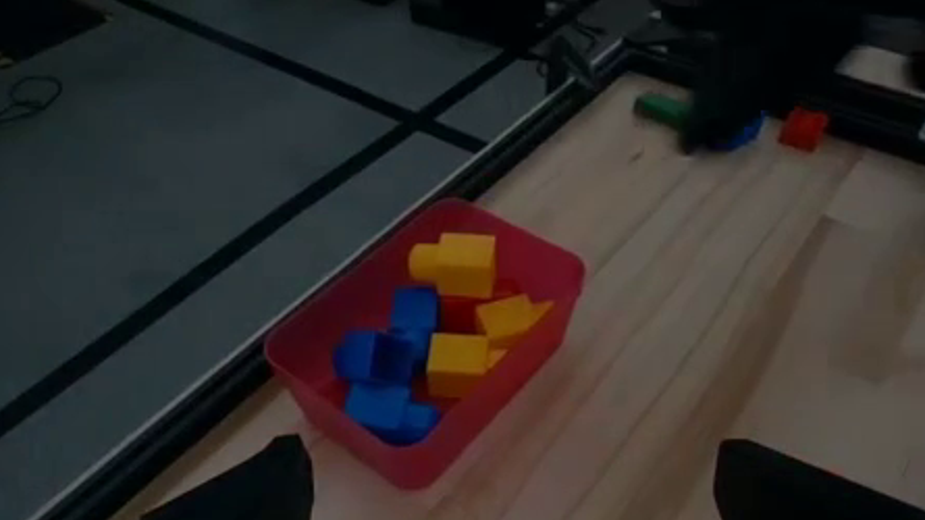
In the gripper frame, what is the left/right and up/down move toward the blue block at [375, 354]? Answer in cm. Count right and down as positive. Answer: (-6.8, 8.7)
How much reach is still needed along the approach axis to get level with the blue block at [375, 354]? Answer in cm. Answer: 30.1
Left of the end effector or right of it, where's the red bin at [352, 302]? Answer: left
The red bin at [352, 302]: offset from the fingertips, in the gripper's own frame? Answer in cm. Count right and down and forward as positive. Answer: (-8.8, 6.4, 34.1)
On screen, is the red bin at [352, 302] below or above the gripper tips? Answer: above
